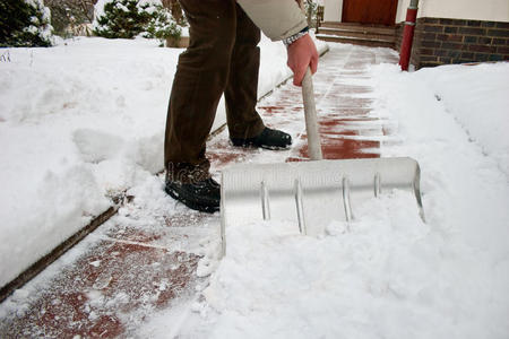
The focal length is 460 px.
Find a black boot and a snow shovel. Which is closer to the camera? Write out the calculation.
Black boot: pixel (266, 140), depth ≈ 178.1 cm
Snow shovel: pixel (309, 184), depth ≈ 117.9 cm
Depths: 117.9 < 178.1
Closer to the camera: snow shovel
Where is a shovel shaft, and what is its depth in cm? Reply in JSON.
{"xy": [311, 118], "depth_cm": 130.0}
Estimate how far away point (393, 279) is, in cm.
101.5
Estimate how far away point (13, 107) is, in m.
1.498
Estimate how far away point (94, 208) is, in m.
1.310
